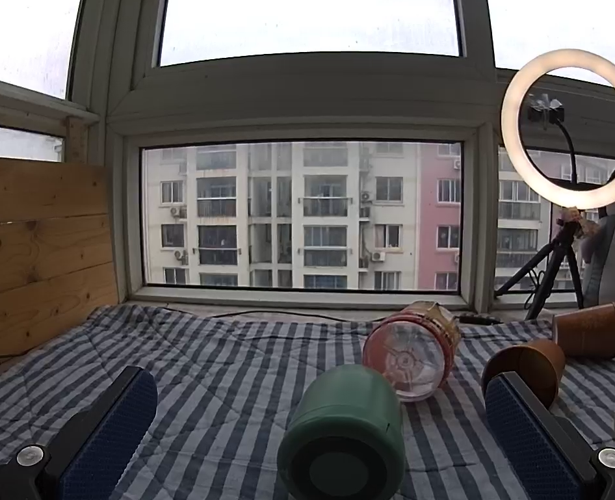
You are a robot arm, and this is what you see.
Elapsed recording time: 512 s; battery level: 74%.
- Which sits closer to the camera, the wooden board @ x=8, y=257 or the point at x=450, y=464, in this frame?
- Should be the point at x=450, y=464.
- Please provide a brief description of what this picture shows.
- A gripper is positioned over a striped cloth on which several cylindrical objects lie, with windows overlooking an apartment building and a lit ring light on a tripod to the right.
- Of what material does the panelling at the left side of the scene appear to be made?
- Light-coloured wood
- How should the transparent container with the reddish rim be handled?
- It should be grasped gently around its sides, so that it is neither crushed nor allowed to roll.
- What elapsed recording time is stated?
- 512 s
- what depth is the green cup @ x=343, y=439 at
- Roughly 20.3cm from the viewpoint.
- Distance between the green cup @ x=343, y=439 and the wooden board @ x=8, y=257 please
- It's about 49.7cm.
